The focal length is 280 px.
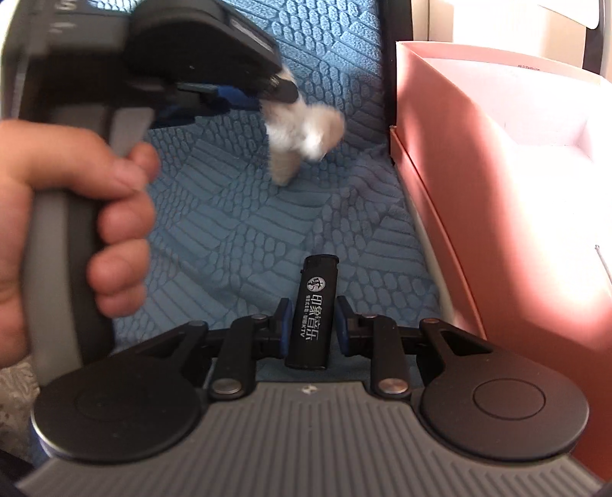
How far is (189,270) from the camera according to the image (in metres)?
0.217

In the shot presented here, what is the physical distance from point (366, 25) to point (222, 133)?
175 millimetres

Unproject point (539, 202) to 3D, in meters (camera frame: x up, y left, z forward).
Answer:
(0.012, -0.082, 0.077)

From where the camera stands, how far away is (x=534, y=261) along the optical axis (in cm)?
8.4

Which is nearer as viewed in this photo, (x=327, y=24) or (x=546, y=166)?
(x=327, y=24)

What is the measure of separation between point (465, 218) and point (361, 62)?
165 mm

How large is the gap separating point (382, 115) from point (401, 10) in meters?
0.108

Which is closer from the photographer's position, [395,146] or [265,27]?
[265,27]

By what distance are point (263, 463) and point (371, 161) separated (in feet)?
0.834

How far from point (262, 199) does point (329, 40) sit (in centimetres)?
15.8

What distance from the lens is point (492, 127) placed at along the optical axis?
9.8 centimetres

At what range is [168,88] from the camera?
0.307 feet

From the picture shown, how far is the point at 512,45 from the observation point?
0.489 meters

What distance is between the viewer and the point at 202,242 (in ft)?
0.769

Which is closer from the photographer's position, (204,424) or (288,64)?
(204,424)

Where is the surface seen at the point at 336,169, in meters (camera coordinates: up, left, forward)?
(0.063, -0.024, 0.262)

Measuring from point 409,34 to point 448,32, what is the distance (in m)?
1.027

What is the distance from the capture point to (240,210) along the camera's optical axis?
253mm

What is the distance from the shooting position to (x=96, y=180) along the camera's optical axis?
70 millimetres

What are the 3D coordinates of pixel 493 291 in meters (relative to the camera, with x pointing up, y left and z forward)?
(-0.027, -0.091, 0.118)

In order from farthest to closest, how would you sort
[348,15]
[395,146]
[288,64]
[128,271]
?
[395,146], [288,64], [348,15], [128,271]

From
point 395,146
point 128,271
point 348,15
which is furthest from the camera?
point 395,146

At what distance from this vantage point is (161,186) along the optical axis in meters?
0.285
